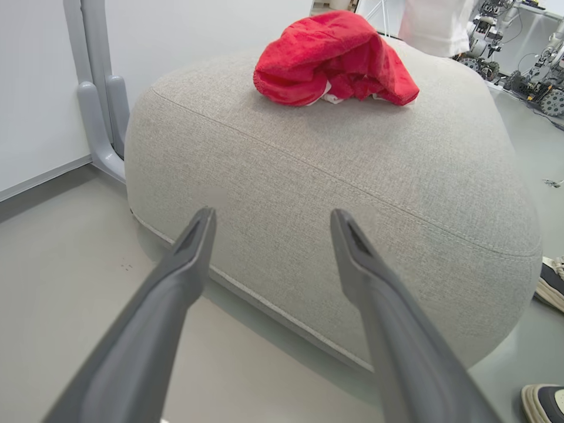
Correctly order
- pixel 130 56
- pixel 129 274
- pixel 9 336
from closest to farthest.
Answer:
pixel 9 336, pixel 129 274, pixel 130 56

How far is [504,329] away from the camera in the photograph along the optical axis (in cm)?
30.1

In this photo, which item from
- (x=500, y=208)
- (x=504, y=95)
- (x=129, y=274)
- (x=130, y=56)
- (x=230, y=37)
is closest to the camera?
(x=500, y=208)

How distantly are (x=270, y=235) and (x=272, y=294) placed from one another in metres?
0.100

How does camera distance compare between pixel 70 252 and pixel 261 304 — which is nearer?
pixel 261 304

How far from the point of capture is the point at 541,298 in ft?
2.323

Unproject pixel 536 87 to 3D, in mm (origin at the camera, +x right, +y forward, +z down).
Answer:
(2186, 2465, -1065)

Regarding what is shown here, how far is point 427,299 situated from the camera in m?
0.291

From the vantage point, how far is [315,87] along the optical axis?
33.3 cm

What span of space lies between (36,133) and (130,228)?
0.239m

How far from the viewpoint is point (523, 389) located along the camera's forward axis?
51.5 cm

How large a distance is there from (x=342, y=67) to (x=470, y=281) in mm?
265

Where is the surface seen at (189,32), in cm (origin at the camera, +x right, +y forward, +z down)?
(-22.9, 68.2, -44.6)

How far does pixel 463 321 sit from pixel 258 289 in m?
0.235

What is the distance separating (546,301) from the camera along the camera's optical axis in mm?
705

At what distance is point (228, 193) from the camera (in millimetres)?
334

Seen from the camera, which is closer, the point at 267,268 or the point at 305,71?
the point at 305,71

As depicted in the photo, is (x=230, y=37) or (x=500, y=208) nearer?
(x=500, y=208)

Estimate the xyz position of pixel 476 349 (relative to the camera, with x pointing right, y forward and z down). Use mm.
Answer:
(204, 312, 146)

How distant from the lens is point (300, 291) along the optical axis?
35.4cm

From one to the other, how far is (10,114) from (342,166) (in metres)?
0.536

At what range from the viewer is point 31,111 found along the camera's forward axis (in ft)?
1.486

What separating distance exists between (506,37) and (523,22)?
17.6cm
